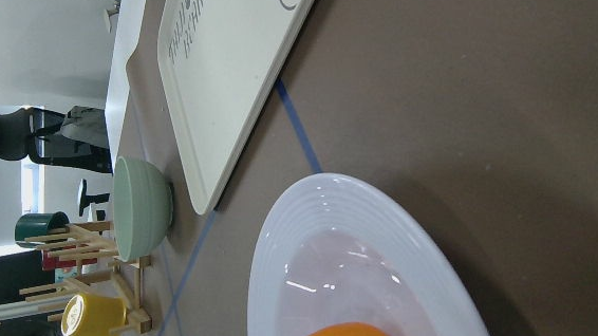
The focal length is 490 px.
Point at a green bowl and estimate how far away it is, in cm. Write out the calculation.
Location: (142, 191)
Opposite edges: (142, 160), (142, 255)
Span in pixels = 255 - 160 = 95 px
True span: about 11.8 cm
Depth = focal length * true span / span in pixels = 490 * 11.8 / 95 = 60.9 cm
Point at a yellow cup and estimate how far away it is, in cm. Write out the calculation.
Location: (90, 318)
Opposite edges: (63, 312), (123, 324)
Span in pixels = sqrt((123 - 63)^2 + (324 - 312)^2) = 61 px
True span: about 9.4 cm
Depth = focal length * true span / span in pixels = 490 * 9.4 / 61 = 75.5 cm
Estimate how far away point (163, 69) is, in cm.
62.2
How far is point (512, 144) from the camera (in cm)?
19.5
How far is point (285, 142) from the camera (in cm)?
36.1
